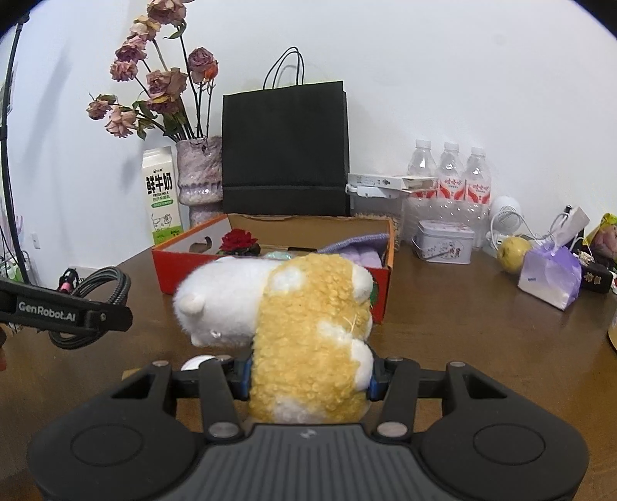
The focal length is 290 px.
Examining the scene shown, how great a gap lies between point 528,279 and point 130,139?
1.028m

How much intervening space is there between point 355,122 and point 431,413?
1.832 ft

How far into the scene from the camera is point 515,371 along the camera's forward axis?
22.4cm

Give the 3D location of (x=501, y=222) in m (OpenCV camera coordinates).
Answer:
(0.396, -0.115, 0.485)

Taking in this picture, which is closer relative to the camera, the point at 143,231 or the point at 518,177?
the point at 518,177

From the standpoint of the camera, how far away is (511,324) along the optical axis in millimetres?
295

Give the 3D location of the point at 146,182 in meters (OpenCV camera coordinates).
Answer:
(-0.349, -0.205, 0.520)

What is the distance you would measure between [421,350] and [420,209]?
358 mm

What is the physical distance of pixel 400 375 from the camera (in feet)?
0.275

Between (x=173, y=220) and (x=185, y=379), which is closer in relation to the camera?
(x=185, y=379)

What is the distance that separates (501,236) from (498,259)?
102 mm

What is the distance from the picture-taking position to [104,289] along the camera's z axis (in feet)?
1.354

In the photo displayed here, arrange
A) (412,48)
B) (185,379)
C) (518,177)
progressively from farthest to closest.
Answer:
(518,177), (412,48), (185,379)

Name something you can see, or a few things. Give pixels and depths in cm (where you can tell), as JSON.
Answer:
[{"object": "apple", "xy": [515, 249], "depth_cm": 40.2}, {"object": "white cap", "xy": [195, 363]}, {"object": "tin", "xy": [444, 241], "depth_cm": 46.9}, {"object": "purple tissue pack", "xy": [550, 278], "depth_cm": 32.3}]

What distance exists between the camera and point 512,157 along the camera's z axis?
476mm

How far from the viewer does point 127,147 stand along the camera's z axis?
0.678 meters

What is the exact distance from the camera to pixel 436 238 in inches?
18.57

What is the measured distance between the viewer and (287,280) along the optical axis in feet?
0.423
